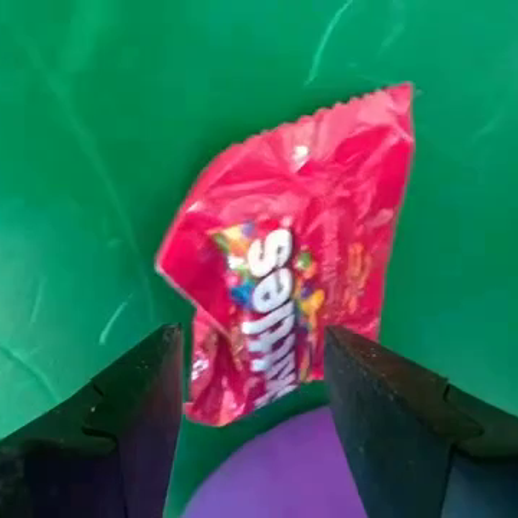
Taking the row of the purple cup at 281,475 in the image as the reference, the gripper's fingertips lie above it.
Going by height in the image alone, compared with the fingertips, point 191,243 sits higher.
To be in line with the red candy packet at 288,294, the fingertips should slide 0.3 inches right.
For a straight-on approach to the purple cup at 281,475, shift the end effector 0.4 inches right and 2.0 inches down.
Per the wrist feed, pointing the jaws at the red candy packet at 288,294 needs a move up.
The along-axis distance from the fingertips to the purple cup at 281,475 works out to 0.5 inches.
